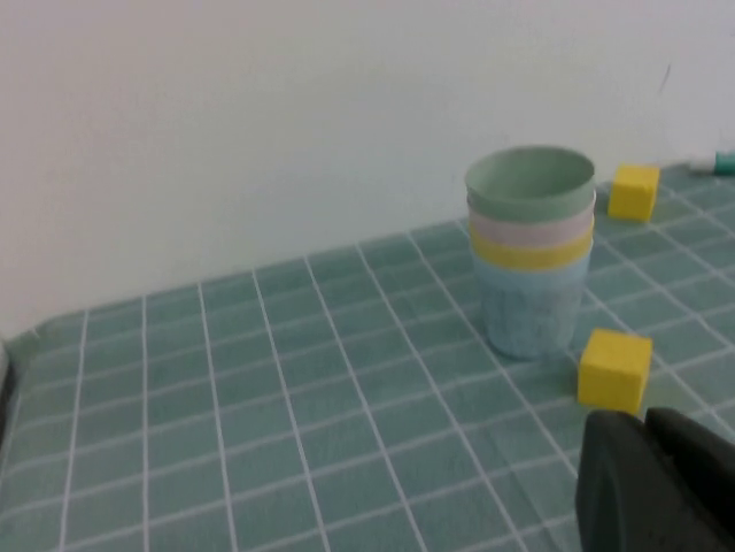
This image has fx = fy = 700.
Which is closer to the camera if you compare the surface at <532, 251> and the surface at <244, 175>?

The surface at <532, 251>.

